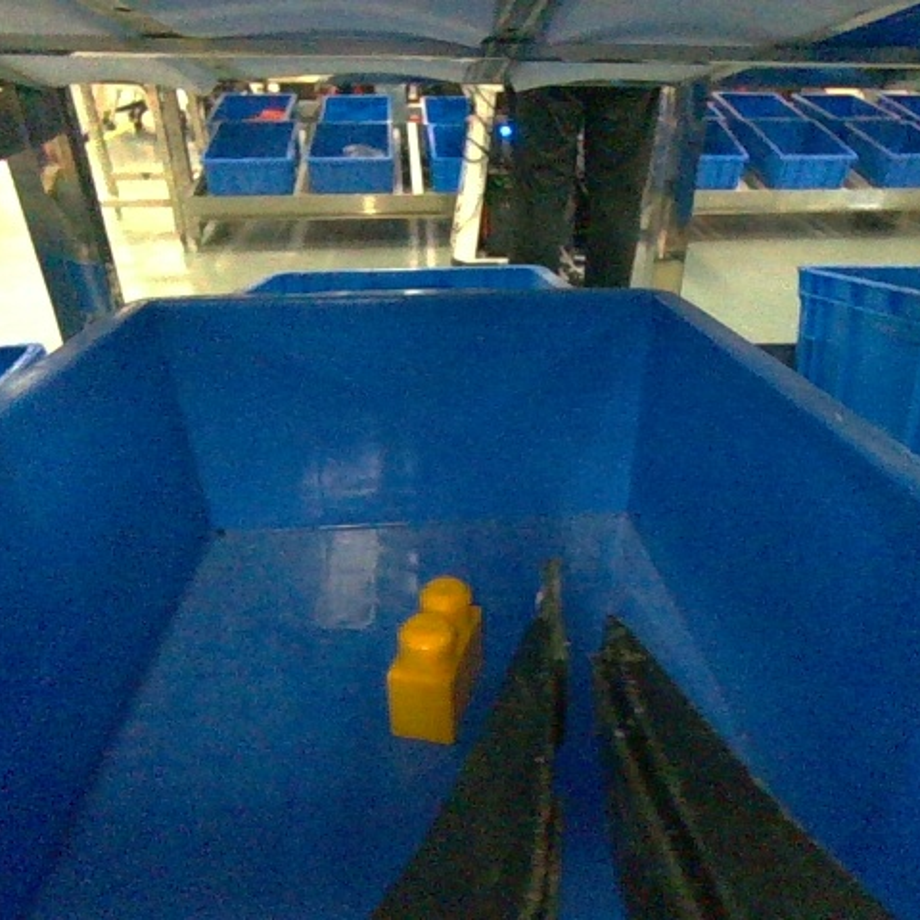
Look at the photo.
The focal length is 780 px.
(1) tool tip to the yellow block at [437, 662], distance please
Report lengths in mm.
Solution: 272 millimeters
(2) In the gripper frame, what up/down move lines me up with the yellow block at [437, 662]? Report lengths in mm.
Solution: down 187 millimeters
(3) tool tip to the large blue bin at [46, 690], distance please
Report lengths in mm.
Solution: 305 millimeters
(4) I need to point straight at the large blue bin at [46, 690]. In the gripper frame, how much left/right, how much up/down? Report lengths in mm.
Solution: left 200 millimeters; down 168 millimeters
